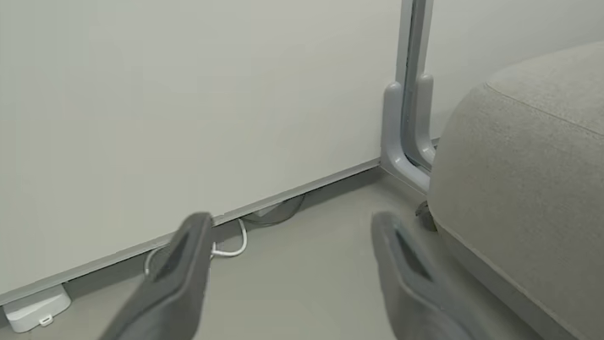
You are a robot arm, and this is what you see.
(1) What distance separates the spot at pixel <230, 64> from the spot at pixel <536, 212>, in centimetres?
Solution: Approximately 46.9 cm
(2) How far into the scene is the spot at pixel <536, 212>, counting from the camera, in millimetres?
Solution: Approximately 475 mm
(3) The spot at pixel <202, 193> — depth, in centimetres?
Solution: Approximately 72.6 cm
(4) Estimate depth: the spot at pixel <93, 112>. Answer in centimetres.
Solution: Approximately 58.1 cm
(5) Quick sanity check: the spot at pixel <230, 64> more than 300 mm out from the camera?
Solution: Yes
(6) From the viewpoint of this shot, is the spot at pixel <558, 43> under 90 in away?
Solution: Yes
